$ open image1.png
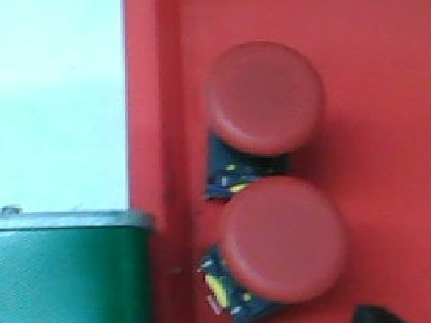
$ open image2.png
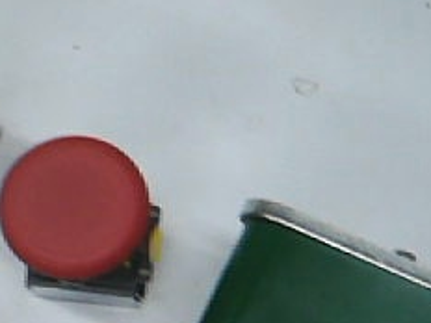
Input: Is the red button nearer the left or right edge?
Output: Left.
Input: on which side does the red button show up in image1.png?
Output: Right.
